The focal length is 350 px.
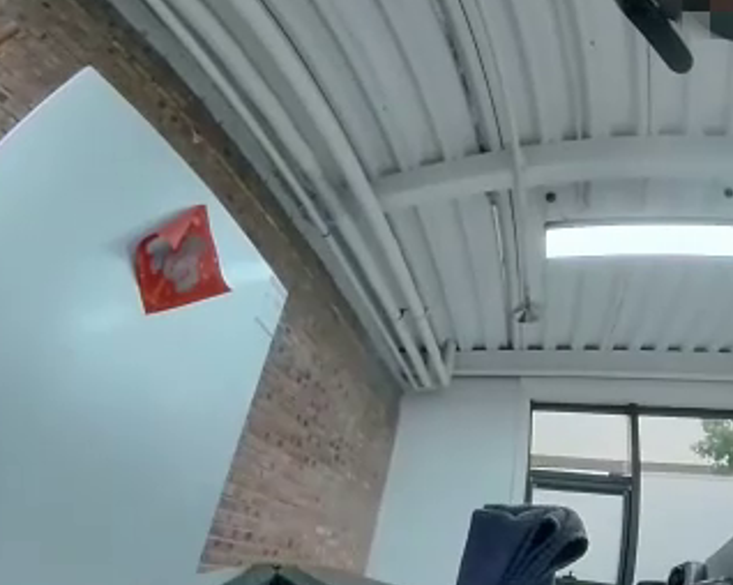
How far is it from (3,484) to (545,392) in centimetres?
343.9

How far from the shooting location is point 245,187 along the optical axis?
5.199 feet

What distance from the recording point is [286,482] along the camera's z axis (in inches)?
60.36

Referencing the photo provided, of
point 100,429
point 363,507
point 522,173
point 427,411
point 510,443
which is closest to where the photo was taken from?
point 100,429

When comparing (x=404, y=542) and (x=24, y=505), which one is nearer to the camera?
(x=24, y=505)

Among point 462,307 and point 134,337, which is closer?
point 134,337

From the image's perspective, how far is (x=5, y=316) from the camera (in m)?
0.230

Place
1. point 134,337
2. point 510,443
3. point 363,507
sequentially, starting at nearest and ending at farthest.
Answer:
point 134,337
point 363,507
point 510,443

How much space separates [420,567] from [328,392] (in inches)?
66.39

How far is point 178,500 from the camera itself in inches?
14.86

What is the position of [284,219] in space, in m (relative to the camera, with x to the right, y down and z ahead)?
(-0.411, -0.389, 1.846)

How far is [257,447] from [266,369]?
14.37 inches

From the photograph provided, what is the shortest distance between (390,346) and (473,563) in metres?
2.565

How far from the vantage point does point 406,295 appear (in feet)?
7.300

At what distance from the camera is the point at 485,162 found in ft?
5.918

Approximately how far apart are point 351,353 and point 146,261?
204.0 centimetres

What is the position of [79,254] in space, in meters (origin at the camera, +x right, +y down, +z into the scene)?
(-0.310, -0.063, 0.318)

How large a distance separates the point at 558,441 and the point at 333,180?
275.6 centimetres

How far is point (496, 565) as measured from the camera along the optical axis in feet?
0.461

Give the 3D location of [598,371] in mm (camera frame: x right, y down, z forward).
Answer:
(1951, 541, 2777)

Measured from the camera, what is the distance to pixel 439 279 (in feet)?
8.756

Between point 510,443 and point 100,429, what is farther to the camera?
point 510,443

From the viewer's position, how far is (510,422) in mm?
2855
